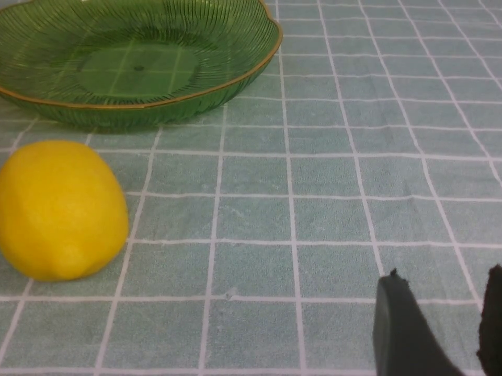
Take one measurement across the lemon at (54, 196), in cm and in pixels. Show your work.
Real span ≈ 7.6 cm
Endpoints: (44, 141), (71, 279)
Span in the image = √((71 − 44)² + (279 − 141)²) = 141 px
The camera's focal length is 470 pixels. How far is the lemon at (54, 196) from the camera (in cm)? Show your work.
Depth = focal length × real span ÷ span in the image = 470 × 7.6 ÷ 141 = 25.3 cm
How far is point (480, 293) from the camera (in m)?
0.261
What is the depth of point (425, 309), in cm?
25.2
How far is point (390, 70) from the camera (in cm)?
44.1
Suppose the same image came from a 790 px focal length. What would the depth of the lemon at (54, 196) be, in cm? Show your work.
Depth = focal length × real span ÷ span in the image = 790 × 7.6 ÷ 141 = 42.6 cm
